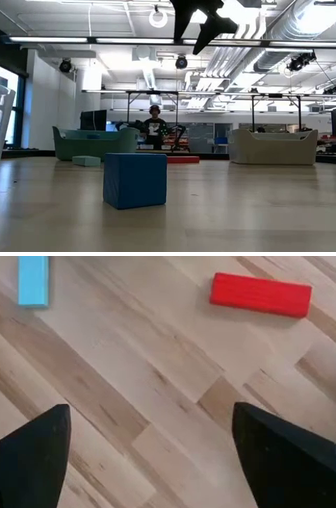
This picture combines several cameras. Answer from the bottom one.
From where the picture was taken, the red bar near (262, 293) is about 33cm away.
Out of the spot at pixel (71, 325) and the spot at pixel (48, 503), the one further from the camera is the spot at pixel (71, 325).
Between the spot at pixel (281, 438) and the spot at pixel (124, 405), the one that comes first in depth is the spot at pixel (281, 438).
